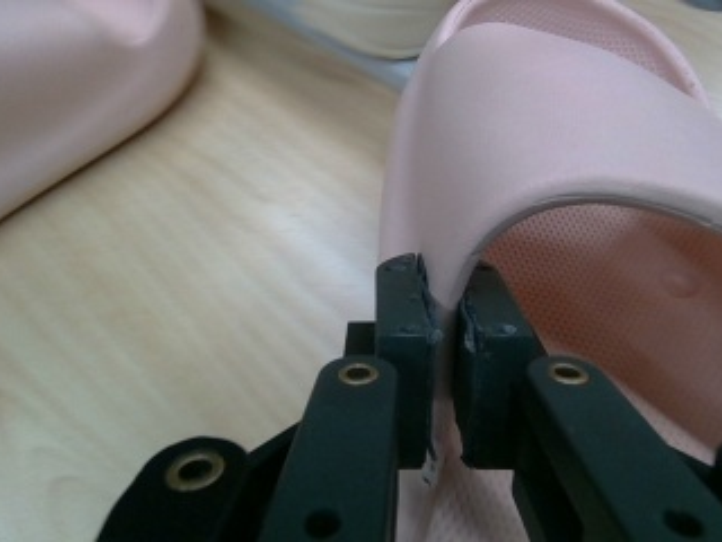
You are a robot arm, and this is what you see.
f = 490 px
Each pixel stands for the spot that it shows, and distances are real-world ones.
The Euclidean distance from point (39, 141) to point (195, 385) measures 5.0 inches.
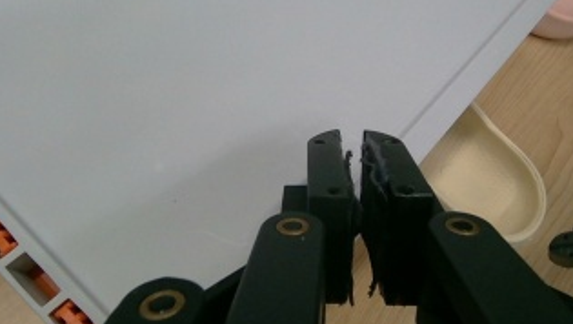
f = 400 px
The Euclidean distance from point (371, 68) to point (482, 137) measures 9.1 inches.
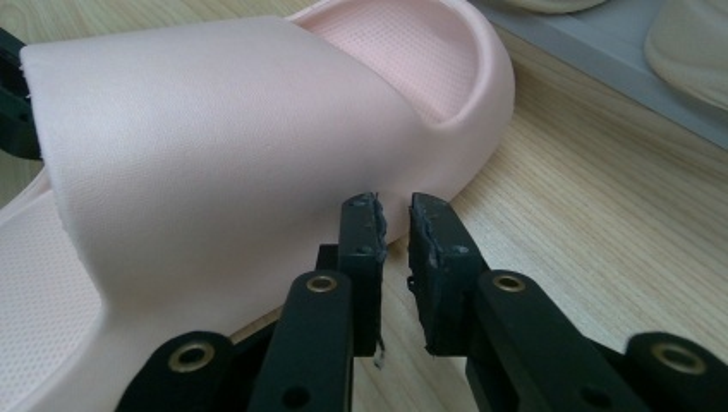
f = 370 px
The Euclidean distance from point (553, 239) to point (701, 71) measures 2.5 inches.
